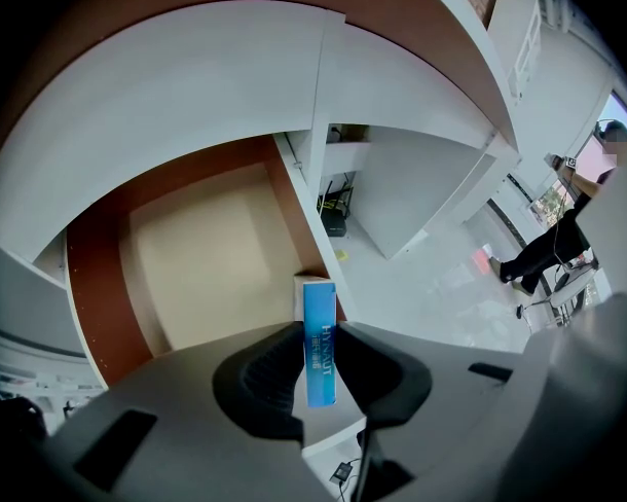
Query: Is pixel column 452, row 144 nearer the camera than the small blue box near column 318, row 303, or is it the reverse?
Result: the small blue box near column 318, row 303
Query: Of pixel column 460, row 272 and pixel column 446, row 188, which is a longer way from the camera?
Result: pixel column 460, row 272
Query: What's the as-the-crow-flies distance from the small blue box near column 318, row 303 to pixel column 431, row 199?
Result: 0.657 metres
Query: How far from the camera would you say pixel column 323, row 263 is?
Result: 0.154 metres
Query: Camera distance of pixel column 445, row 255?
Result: 0.973 metres
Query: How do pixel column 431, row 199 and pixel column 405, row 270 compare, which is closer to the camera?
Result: pixel column 431, row 199
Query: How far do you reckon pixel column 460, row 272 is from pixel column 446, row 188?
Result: 0.895 metres
